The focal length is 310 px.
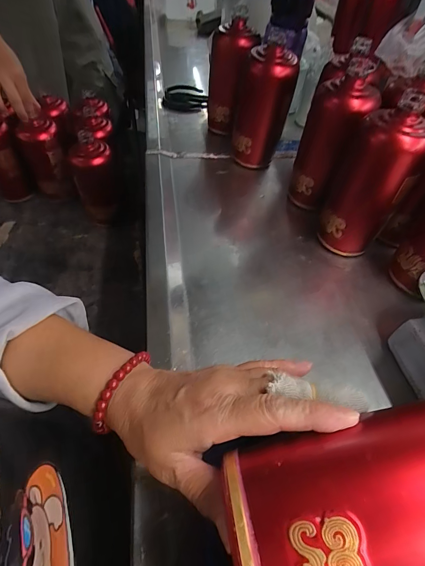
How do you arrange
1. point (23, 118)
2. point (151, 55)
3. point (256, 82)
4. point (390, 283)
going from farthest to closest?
point (151, 55)
point (23, 118)
point (256, 82)
point (390, 283)

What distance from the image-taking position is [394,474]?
15.8 centimetres

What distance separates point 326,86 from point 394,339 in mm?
325

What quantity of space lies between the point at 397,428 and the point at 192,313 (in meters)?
0.218

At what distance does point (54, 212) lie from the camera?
0.693m

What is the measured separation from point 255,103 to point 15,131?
0.475 metres

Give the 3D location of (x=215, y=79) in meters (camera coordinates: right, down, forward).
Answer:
(0.006, -0.381, 0.585)

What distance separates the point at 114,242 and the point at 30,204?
241mm

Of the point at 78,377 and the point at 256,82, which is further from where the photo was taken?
the point at 256,82

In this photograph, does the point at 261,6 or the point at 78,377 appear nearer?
the point at 78,377

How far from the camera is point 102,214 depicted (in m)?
0.660

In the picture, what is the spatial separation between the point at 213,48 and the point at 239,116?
12.9 cm

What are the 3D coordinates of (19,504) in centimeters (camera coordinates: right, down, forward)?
(-12.1, 13.9, 19.5)

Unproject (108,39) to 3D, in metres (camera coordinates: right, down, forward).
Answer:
(-0.405, -0.952, 1.218)

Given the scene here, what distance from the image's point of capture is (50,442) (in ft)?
0.914

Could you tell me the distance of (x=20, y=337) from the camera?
246 mm

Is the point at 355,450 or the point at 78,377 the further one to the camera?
the point at 78,377

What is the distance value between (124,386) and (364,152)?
35.2cm

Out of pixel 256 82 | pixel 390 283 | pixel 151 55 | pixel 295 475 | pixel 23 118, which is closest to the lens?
pixel 295 475

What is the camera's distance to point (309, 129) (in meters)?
0.436

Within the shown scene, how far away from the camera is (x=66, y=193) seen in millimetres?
695

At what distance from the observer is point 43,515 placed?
22.8 cm

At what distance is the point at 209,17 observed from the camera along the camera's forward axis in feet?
3.628
